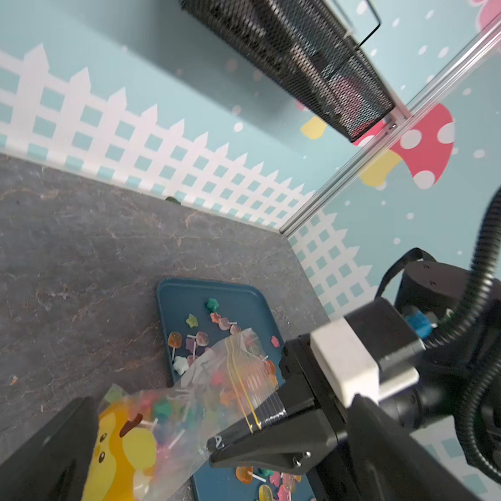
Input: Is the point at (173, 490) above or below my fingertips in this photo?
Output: In the photo, the point at (173, 490) is below the fingertips.
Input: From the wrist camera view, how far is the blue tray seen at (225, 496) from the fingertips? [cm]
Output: Right now, the blue tray seen at (225, 496) is 34.7cm from the gripper tips.
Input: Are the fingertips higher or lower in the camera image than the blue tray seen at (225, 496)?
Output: The fingertips are higher in the camera image.
